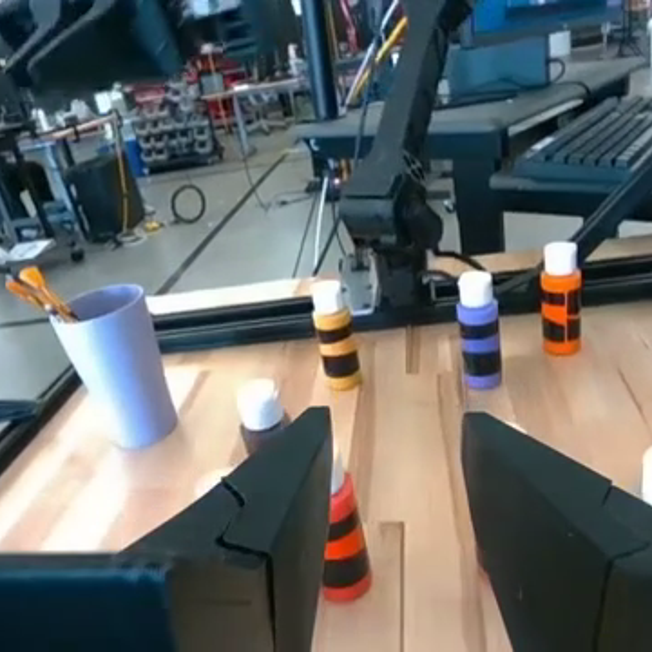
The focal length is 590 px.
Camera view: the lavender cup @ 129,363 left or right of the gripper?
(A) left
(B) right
A
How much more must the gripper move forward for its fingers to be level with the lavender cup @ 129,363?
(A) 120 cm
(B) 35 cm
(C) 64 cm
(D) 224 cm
B
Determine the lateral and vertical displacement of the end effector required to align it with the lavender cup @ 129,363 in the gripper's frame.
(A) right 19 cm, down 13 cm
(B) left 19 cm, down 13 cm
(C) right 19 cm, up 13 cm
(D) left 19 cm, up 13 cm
B
